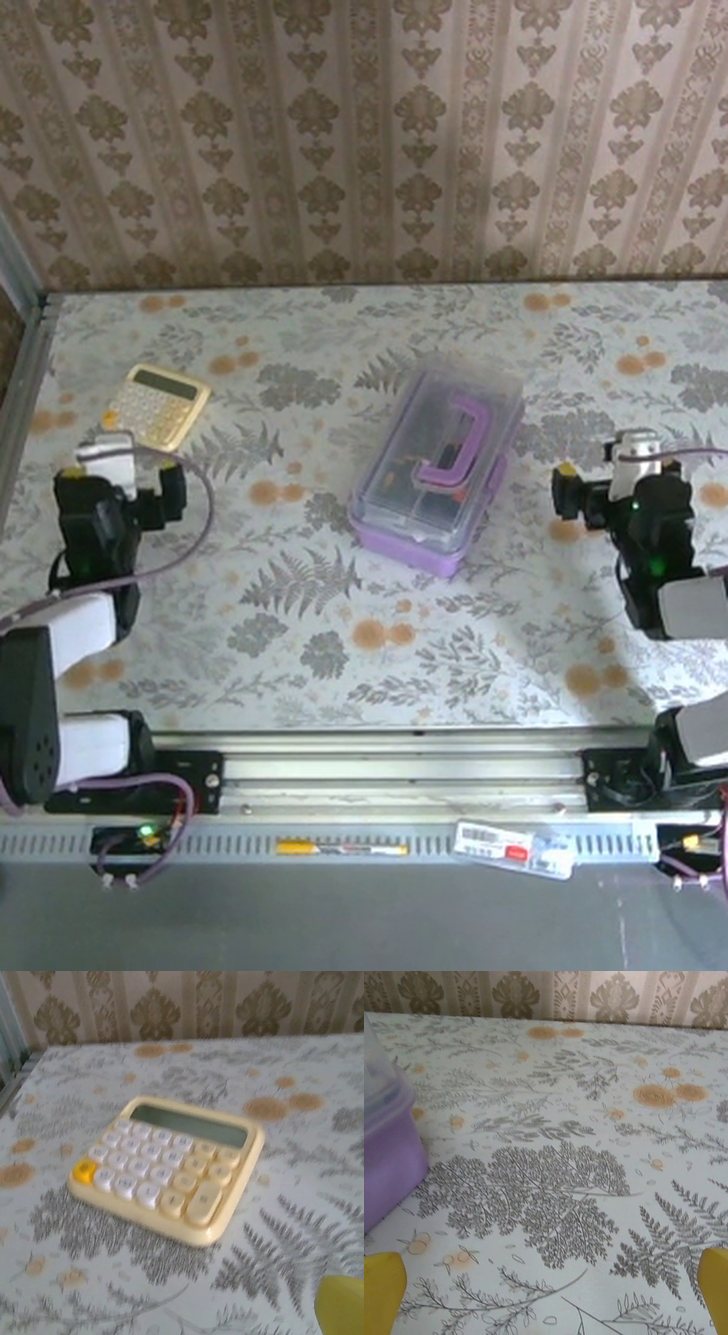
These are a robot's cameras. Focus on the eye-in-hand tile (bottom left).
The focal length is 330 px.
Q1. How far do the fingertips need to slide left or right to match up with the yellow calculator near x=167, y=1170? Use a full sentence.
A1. The off-center distance of the yellow calculator near x=167, y=1170 from the gripper centerline is 14 mm right.

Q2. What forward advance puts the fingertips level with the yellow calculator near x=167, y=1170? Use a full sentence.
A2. The remaining forward travel before the fingers are even with the yellow calculator near x=167, y=1170 is 149 mm.

